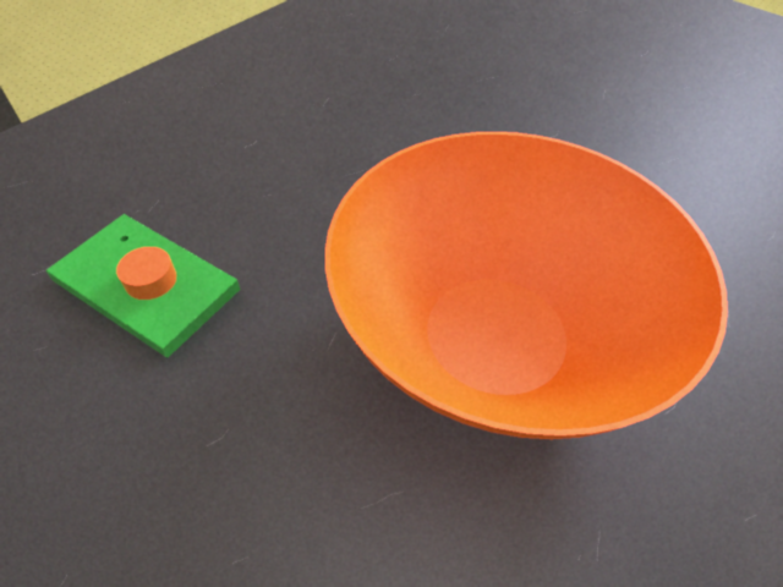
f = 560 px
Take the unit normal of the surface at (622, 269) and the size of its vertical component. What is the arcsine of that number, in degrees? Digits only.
39
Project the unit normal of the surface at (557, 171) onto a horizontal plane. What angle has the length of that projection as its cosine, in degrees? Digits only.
27
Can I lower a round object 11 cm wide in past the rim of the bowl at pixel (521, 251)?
yes
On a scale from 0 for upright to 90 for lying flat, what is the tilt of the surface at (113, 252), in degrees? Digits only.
90
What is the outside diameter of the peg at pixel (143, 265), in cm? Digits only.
3
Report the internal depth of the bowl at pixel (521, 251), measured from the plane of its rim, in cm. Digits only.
7
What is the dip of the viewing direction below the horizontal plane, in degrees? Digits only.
52
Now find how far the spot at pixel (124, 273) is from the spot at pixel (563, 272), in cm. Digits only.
25
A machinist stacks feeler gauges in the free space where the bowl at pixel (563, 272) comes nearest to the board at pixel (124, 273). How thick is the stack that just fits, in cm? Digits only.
9
